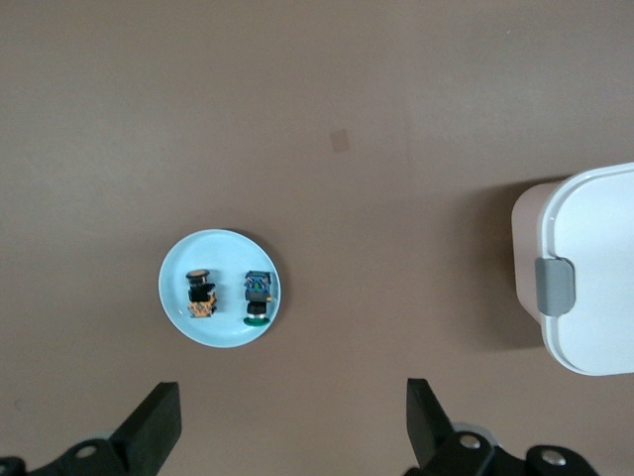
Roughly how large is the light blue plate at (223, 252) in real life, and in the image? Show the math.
Real size ≈ 18.3 cm
Edges: (192, 234), (246, 342)
Size in pixels = sqrt((246 - 192)^2 + (342 - 234)^2) = 121 px
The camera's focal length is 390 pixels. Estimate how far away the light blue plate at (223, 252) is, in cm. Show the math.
Distance = focal length * real size / size in pixels = 390 * 18.3 / 121 = 59.0 cm
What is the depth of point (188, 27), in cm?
52.1
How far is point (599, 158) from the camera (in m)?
0.530
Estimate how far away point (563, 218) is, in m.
0.398
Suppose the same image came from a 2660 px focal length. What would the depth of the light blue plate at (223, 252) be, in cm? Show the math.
Distance = focal length * real size / size in pixels = 2660 * 18.3 / 121 = 402.3 cm
